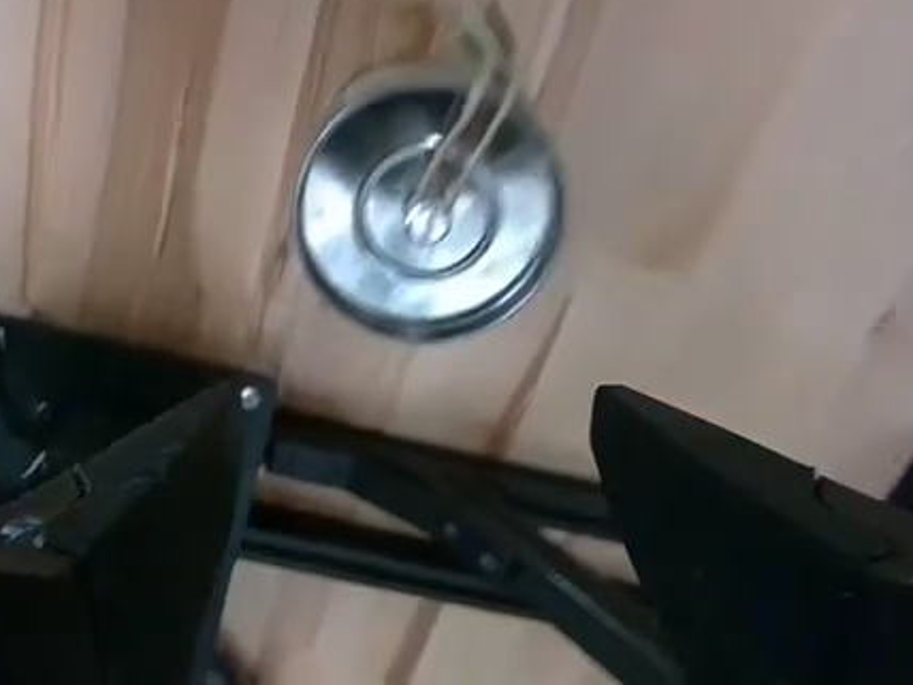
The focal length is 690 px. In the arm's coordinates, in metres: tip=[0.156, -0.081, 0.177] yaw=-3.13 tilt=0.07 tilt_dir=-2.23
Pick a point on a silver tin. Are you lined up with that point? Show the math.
Silver tin: at (425, 210)
Spot straight below the gripper: (374, 275)
Offset right in the image: about 0.014 m
Offset up in the image: about 0.020 m
Image right, in the arm's axes = (cos(yaw), sin(yaw)) = (cos(-3.13), sin(-3.13)) = (-1.000, -0.012)
Image up, in the arm's axes = (-sin(yaw), cos(yaw)) = (0.012, -1.000)
Move = offset right * image right + offset up * image up = 0.014 * (-1.000, -0.012) + 0.020 * (0.012, -1.000) = (-0.014, -0.020) m
Target = tip + move = (0.156, -0.081) + (-0.014, -0.020) = (0.142, -0.101) m
Length of the move = sqrt((-0.014)^2 + (-0.020)^2) = 0.024 m
Lined up (within 0.02 m)? 0.024 >= 0.02, so no
